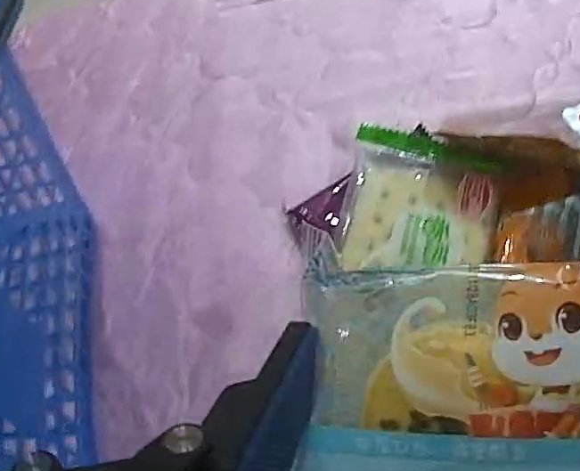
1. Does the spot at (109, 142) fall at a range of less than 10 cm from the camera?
nope
